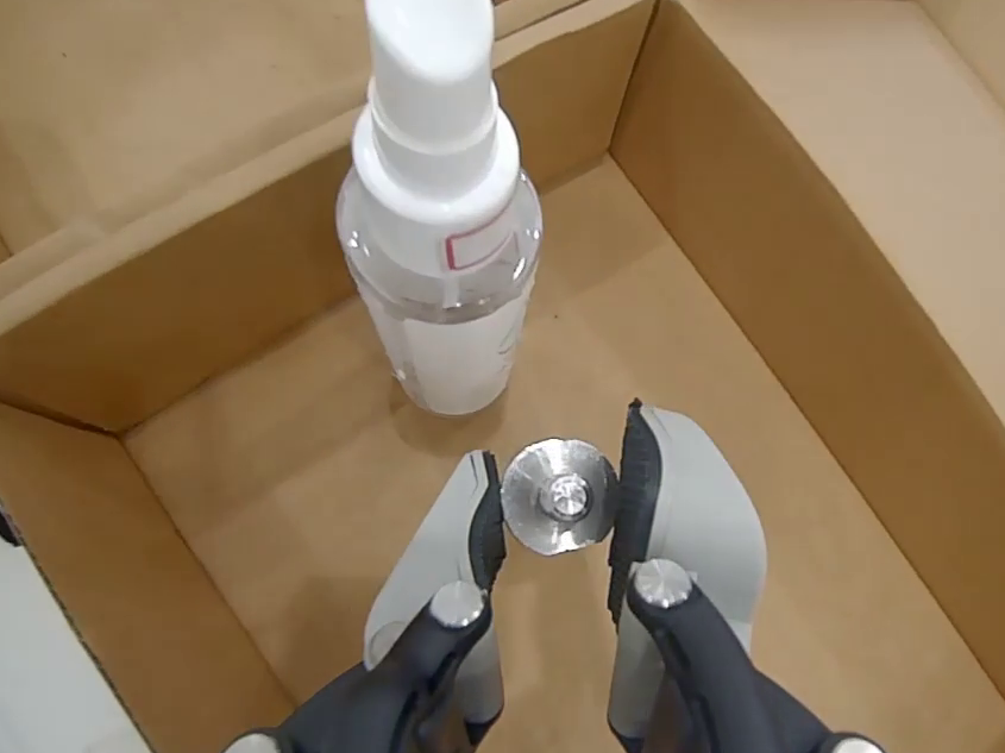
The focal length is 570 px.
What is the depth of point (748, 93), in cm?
15.9
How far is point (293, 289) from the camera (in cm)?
17.4
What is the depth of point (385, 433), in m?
0.19
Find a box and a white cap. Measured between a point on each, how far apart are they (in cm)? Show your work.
Box: pixel (866, 214), depth ≈ 15.8 cm
White cap: pixel (433, 100), depth ≈ 7.1 cm
Gap across the image ≈ 10.5 cm
Depth gap = 15.8 - 7.1 = 8.7 cm
Distance = √(gap across the image² + depth gap²) = √(10.5² + 8.7²) = 13.6 cm
